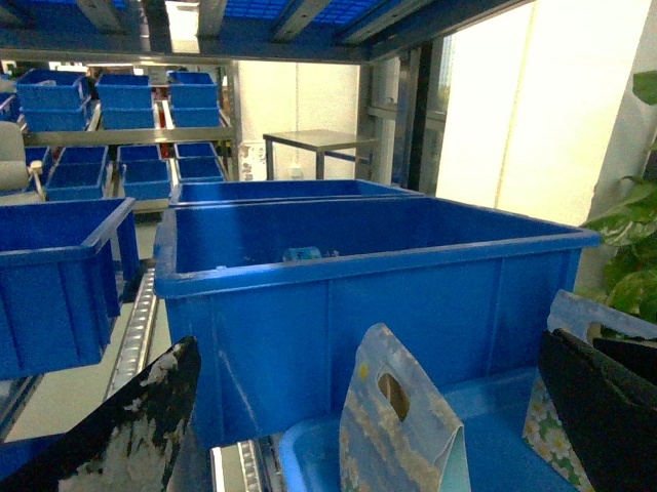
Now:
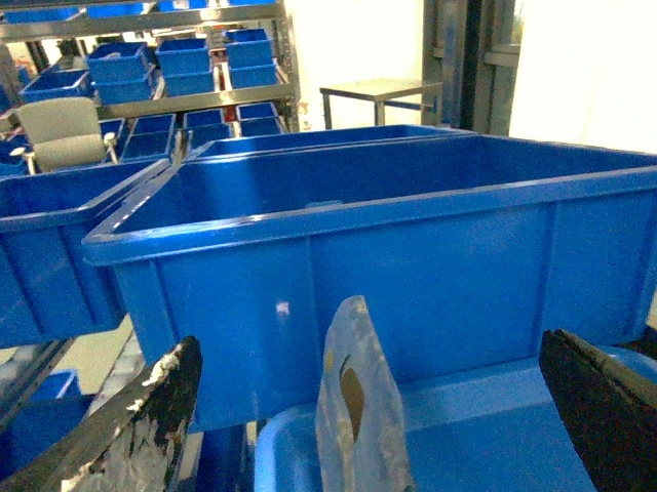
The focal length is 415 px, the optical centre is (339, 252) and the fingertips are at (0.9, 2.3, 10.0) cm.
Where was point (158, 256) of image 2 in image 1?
[217, 292]
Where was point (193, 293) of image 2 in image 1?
[237, 324]
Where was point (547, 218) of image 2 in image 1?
[495, 269]
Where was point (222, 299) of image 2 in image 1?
[259, 330]
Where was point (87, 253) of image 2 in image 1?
[161, 289]
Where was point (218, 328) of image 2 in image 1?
[252, 354]
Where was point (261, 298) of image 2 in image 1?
[289, 329]
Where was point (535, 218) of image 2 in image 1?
[486, 269]
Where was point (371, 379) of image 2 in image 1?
[410, 377]
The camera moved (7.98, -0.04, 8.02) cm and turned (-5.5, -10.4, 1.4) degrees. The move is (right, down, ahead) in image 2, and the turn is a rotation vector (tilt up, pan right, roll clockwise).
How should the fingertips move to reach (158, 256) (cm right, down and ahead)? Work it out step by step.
In image 1: (217, 292)
Lens distortion: small
Corrected for the turn = (217, 292) rotated by (5.5, 10.4, -1.4) degrees = (296, 253)
Shift in x = 296 − 158 = 138 px
Pixels from centre = 296 − 339 = -43 px
Depth = (focal length × move right − pixels from centre × move ahead) ÷ shift = (415 × 7.98 − (-43) × 8.02) ÷ 138 = (3311.7 − (-344.86)) ÷ 138 = 3656.56 ÷ 138 = 26.5 cm
Right of the camera = (x − centre x) × depth ÷ focal length = (158 − 339) × 26.5 ÷ 415 = -11.6 cm
Down from the camera = (y − centre y) × depth ÷ focal length = (256 − 252) × 26.5 ÷ 415 = 0.3 cm
From the fingertips = (right, down, depth) − fingertips = (-11.6, 0.3, 26.5) − (0.9, 2.3, 10.0) = (-12.5, -2.0, 16.5) cm
Would closing now pinch that exact spot? no
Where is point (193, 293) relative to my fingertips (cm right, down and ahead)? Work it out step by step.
In image 1: (237, 324)
Lens distortion: small
Corrected for the turn = (237, 324) rotated by (5.5, 10.4, -1.4) degrees = (316, 284)
Shift in x = 316 − 193 = 123 px
Pixels from centre = 316 − 339 = -23 px
Depth = (focal length × move right − pixels from centre × move ahead) ÷ shift = (415 × 7.98 − (-23) × 8.02) ÷ 123 = (3311.7 − (-184.46)) ÷ 123 = 3496.16 ÷ 123 = 28.4 cm
Right of the camera = (x − centre x) × depth ÷ focal length = (193 − 339) × 28.4 ÷ 415 = -10.0 cm
Down from the camera = (y − centre y) × depth ÷ focal length = (293 − 252) × 28.4 ÷ 415 = 2.8 cm
From the fingertips = (right, down, depth) − fingertips = (-10.0, 2.8, 28.4) − (0.9, 2.3, 10.0) = (-10.9, 0.5, 18.4) cm
Would closing now pinch that exact spot? no
